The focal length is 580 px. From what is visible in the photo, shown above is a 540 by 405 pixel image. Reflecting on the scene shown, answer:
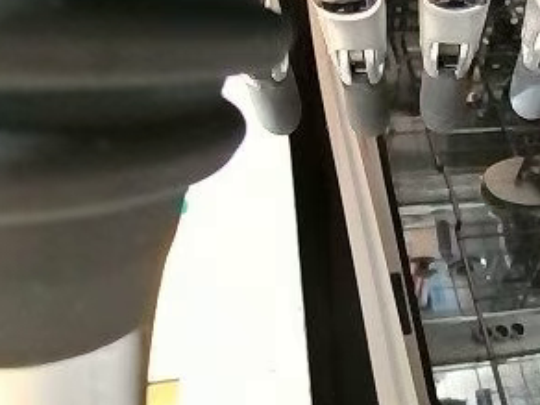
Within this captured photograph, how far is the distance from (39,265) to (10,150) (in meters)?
0.011

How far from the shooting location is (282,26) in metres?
0.068

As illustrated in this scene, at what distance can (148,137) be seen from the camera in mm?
58

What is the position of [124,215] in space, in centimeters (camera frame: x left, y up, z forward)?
(1.4, -0.2, 5.9)

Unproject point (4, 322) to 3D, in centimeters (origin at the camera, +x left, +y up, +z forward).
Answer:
(2.5, -1.2, 6.0)

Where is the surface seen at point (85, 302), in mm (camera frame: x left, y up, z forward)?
(18, -10, 62)

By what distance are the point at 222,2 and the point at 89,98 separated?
0.016 meters

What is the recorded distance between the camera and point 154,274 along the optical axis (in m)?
0.067

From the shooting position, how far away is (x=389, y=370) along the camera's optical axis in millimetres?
198

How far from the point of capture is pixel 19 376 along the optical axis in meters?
0.063

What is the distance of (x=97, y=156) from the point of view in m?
0.055

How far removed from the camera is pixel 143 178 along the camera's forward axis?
5.8 cm

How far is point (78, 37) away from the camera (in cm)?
5.2

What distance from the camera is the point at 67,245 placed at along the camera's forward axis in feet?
0.189
